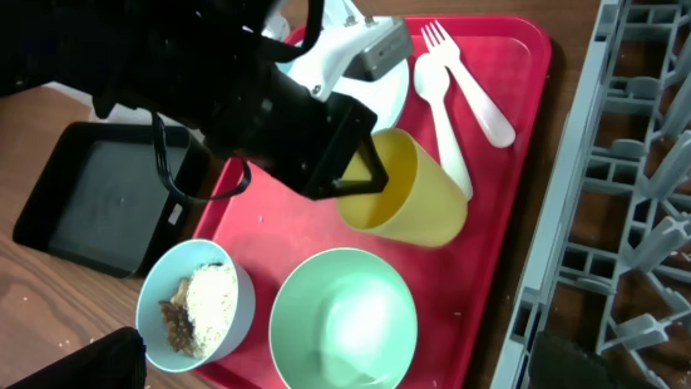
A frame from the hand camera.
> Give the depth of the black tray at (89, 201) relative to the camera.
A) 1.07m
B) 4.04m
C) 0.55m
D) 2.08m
C) 0.55m
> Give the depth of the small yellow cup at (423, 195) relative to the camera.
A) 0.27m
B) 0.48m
A) 0.27m
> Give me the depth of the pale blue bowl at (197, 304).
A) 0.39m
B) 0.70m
A) 0.39m
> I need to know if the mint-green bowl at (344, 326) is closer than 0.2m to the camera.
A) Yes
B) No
B) No
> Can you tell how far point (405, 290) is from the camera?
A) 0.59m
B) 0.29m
B) 0.29m
